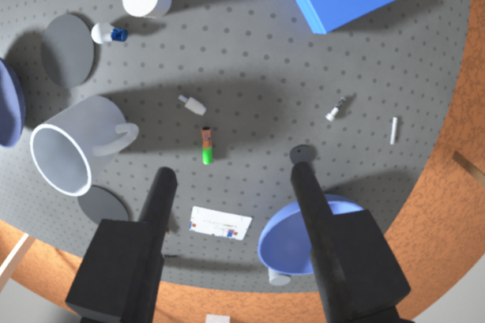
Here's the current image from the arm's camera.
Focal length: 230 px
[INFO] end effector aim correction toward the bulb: 13 cm to the left / 8 cm up
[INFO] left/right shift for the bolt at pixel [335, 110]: 12 cm to the right
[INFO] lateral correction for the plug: 4 cm to the left
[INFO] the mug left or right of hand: left
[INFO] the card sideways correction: 2 cm to the left
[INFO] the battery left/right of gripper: left
